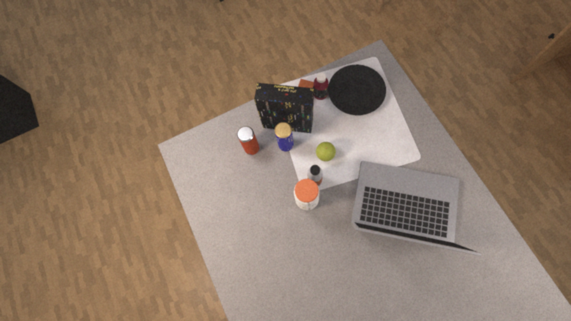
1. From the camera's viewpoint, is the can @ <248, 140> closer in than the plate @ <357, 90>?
yes
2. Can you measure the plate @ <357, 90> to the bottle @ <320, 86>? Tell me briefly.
Around 6.2 in.
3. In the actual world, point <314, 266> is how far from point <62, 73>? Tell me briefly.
Close to 82.1 in.
